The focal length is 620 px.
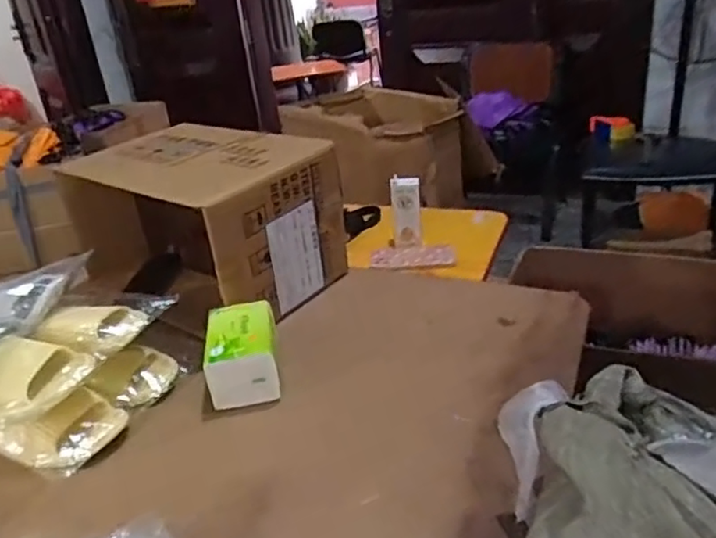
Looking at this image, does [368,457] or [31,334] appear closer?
[368,457]

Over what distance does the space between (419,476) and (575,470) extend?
0.826 feet

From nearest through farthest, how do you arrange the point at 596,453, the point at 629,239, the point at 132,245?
the point at 596,453 < the point at 132,245 < the point at 629,239

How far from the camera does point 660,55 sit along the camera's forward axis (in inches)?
76.09

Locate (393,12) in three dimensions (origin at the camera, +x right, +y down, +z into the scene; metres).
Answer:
(0.142, -1.015, 2.460)

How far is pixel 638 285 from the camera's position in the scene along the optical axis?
124.8 centimetres

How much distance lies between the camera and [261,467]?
712 millimetres

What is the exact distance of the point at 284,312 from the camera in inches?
37.64

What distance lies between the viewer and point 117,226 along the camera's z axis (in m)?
1.041

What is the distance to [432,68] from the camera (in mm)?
2450

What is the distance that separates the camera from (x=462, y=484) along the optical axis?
0.660 m

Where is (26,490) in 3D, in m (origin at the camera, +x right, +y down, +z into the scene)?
(-0.374, 0.250, 0.703)

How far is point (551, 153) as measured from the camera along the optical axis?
2142 mm

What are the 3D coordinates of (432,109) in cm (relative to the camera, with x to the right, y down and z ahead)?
(24.2, -51.9, 202.4)

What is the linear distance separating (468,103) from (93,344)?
1767 mm

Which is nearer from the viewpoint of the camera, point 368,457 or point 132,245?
point 368,457

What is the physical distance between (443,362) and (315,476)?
0.228 meters

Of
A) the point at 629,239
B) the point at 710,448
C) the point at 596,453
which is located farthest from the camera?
the point at 629,239

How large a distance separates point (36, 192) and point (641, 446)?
5.569 feet

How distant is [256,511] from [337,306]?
1.228 feet

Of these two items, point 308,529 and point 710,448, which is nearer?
point 710,448

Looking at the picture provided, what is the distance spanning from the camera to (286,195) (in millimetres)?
897

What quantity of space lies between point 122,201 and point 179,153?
0.138 meters
